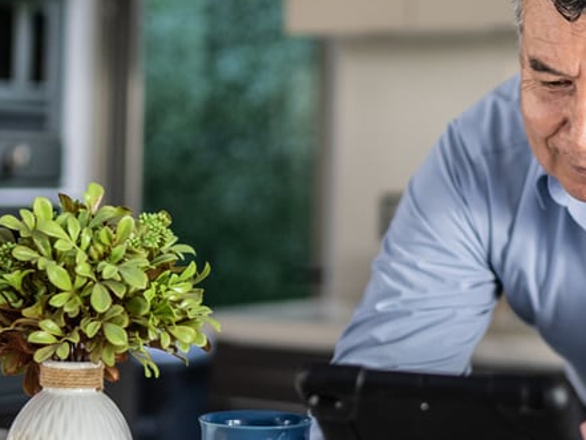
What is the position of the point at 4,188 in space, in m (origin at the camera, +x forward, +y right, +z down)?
(3.98, -0.80, -0.09)

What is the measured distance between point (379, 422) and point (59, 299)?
0.32 meters

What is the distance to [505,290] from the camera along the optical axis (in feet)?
5.63

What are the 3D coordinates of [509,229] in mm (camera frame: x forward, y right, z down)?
(1674, 259, 11)

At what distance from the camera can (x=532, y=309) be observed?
1726 mm

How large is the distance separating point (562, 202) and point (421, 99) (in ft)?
7.65

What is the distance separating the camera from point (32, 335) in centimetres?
123

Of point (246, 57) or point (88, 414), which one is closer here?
point (88, 414)

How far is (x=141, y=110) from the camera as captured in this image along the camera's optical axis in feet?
15.5

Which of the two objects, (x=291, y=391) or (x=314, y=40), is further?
(x=314, y=40)

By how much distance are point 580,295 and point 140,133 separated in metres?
3.16

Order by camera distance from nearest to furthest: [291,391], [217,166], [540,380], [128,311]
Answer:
[540,380], [128,311], [291,391], [217,166]

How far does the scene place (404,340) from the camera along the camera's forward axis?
61.8 inches

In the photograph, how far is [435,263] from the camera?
1623 millimetres

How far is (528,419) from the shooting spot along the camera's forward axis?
1.01 m

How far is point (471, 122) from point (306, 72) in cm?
282

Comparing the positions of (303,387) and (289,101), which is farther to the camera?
(289,101)

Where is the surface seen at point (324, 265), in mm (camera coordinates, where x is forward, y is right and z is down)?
(4300, 98, 138)

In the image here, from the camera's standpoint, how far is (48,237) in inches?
48.7

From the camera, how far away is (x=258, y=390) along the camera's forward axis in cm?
339

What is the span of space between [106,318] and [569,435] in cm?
44

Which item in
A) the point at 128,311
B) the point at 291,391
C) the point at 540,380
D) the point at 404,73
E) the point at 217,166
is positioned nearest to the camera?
the point at 540,380

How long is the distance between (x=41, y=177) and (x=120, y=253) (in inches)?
114
